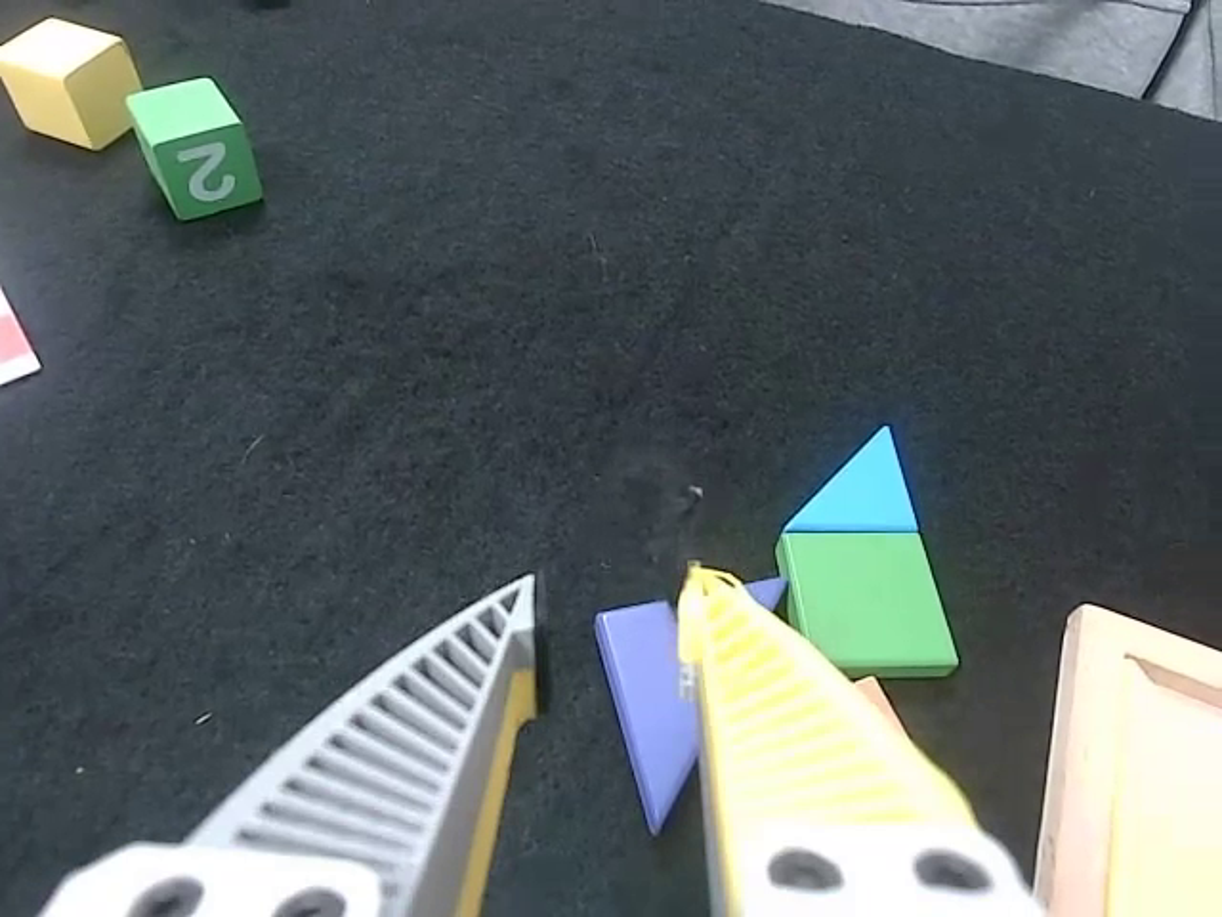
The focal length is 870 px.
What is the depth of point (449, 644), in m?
0.11
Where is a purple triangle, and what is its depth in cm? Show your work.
Pixel: (646, 711)
Endpoints: (630, 607), (677, 796)
Apparent size = sqrt((677 - 630)**2 + (796 - 607)**2) = 195 px
True size ~ 4.0 cm
Depth = focal length * true size / apparent size = 870 * 4.0 / 195 = 17.8 cm
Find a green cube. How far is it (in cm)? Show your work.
Pixel: (197, 148)
Endpoints: (173, 83), (216, 212)
Apparent size = sqrt((216 - 173)**2 + (212 - 83)**2) = 136 px
True size ~ 4.0 cm
Depth = focal length * true size / apparent size = 870 * 4.0 / 136 = 25.6 cm
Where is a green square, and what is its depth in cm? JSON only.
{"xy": [863, 597], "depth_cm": 19.8}
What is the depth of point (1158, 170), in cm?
31.6
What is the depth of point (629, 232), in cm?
28.0
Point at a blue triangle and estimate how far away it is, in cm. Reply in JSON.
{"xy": [856, 488], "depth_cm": 21.7}
